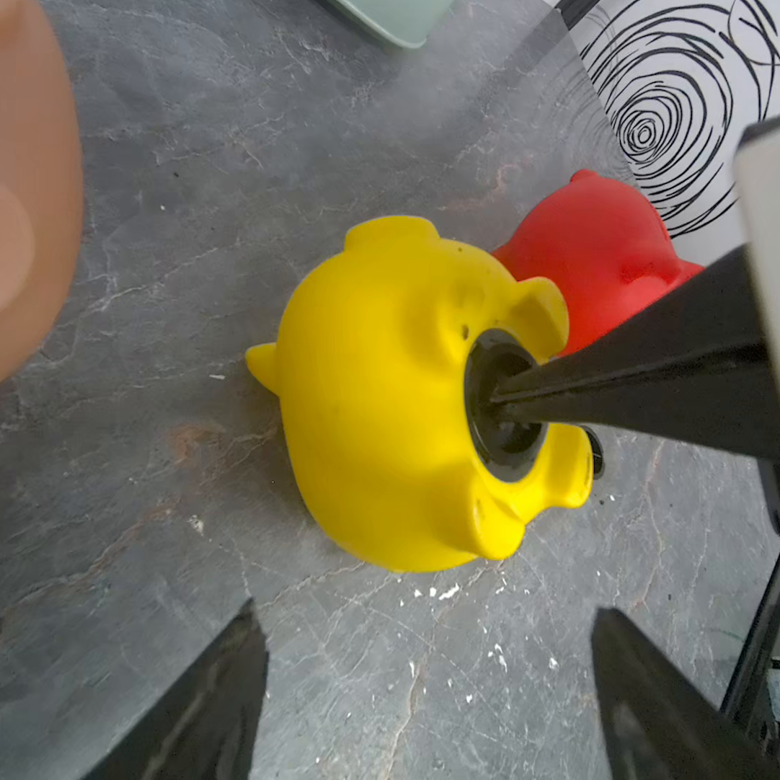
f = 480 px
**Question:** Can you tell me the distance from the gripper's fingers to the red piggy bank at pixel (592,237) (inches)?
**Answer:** 9.6 in

